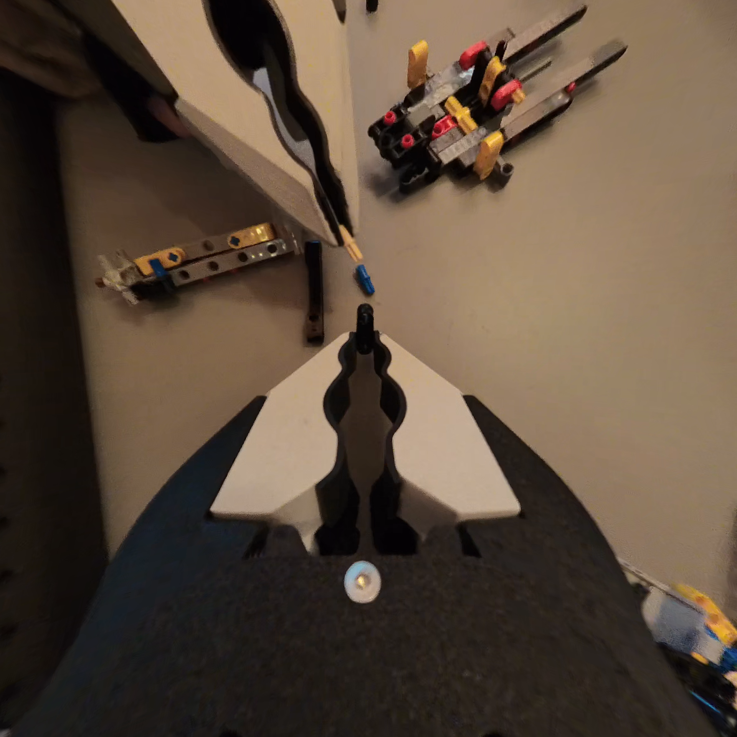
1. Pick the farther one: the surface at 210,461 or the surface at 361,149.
the surface at 361,149
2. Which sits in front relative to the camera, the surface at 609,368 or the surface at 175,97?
the surface at 175,97
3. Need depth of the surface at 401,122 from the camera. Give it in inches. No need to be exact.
approx. 6 in
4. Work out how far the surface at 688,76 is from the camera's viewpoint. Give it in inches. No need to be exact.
approx. 7 in
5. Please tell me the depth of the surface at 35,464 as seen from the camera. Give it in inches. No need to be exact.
approx. 5 in
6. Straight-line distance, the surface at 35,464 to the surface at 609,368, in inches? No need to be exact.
approx. 11 in
